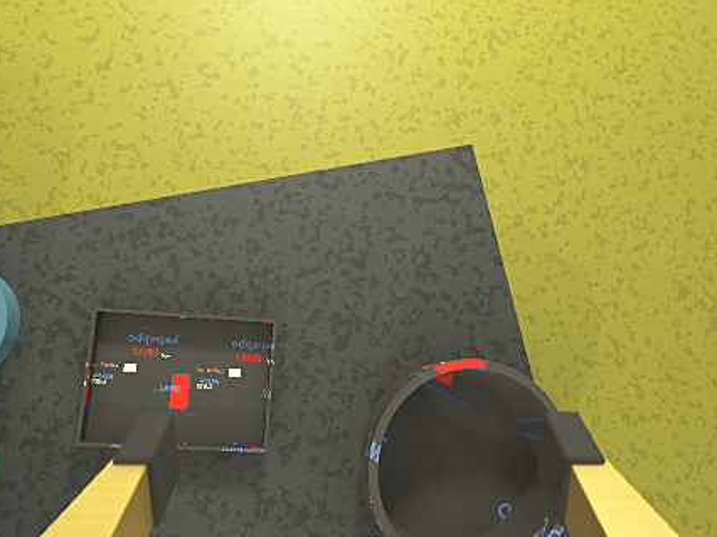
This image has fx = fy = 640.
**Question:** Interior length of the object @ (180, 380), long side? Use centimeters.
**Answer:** 9cm

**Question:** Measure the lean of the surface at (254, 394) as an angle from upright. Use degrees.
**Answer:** 90°

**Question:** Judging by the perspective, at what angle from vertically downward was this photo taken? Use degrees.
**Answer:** 13°

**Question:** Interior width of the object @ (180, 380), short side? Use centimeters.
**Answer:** 6cm

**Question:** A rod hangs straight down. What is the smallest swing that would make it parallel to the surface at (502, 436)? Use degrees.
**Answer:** 90°

